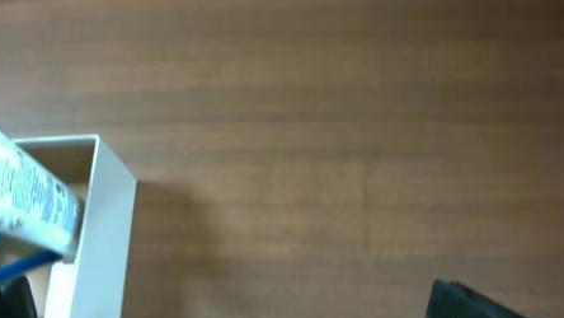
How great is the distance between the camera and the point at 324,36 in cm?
51.6

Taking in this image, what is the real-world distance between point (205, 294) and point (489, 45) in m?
0.425

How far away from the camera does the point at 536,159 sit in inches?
17.29

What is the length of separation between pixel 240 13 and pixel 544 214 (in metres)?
0.407

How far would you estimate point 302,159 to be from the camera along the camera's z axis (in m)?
0.445

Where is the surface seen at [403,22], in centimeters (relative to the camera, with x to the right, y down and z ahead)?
(14.9, -17.0, 52.2)

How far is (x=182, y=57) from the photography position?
509 mm

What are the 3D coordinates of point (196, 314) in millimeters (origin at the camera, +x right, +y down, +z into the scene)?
(-80, 144, 379)

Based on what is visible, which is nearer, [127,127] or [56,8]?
[127,127]

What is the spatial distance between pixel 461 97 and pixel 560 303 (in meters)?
0.217

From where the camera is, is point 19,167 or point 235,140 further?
point 235,140

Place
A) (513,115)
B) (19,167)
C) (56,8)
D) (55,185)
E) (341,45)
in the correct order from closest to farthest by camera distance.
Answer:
(19,167)
(55,185)
(513,115)
(341,45)
(56,8)

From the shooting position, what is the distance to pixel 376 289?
1.269ft

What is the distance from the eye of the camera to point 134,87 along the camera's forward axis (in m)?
0.492

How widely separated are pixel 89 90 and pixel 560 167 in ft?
1.727

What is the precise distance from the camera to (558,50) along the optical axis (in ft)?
1.627

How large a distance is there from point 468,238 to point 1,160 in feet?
1.304

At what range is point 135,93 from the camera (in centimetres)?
48.7

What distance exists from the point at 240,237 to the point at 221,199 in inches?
1.79

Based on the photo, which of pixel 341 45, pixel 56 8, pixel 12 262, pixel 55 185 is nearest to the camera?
pixel 55 185

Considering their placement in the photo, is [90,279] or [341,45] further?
[341,45]

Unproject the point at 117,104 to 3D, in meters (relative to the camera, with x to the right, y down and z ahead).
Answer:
(-0.200, -0.065, 0.482)

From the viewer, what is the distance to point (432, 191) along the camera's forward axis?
42.6 cm
